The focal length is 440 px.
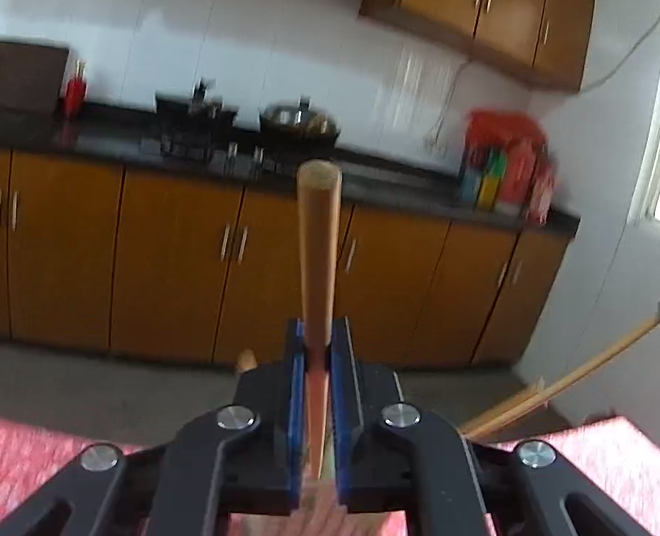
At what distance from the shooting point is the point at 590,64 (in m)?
1.80

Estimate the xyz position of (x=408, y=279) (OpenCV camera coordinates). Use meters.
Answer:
(0.303, 0.048, 1.699)

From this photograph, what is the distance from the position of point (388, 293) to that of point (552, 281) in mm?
943

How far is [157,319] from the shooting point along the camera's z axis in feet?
4.71

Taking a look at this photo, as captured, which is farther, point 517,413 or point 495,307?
point 495,307

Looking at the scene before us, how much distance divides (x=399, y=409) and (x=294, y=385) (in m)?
0.02

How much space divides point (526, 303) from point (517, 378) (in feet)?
1.44

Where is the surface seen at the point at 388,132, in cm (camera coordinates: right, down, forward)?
(28.2, -64.8, 203.6)

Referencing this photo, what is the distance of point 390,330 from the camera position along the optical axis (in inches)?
70.06

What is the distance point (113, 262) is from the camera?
4.274 feet

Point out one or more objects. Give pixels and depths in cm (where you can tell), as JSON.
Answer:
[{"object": "dark counter", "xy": [118, 139]}, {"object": "pale perforated utensil holder", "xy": [310, 533], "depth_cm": 34.7}, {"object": "wooden chopstick", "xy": [318, 244], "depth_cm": 8.5}]

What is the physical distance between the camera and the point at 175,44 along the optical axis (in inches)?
62.12

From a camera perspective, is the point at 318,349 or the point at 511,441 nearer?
the point at 318,349

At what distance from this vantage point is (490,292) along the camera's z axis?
1.88 meters

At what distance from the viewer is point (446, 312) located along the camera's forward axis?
6.023 ft

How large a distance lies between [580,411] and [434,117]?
1.63 meters

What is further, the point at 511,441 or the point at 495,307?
the point at 495,307

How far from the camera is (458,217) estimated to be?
1659 mm
